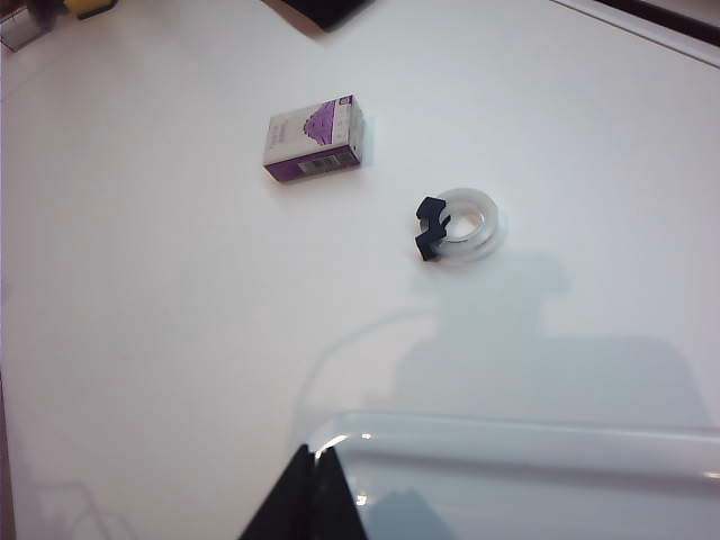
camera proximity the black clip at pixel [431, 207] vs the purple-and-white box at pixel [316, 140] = the black clip
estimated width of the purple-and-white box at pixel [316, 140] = 5.5 centimeters
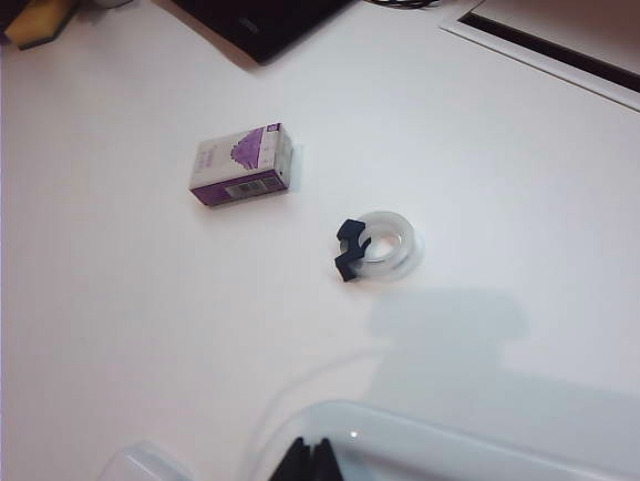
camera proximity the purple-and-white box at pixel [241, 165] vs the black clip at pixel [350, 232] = the black clip
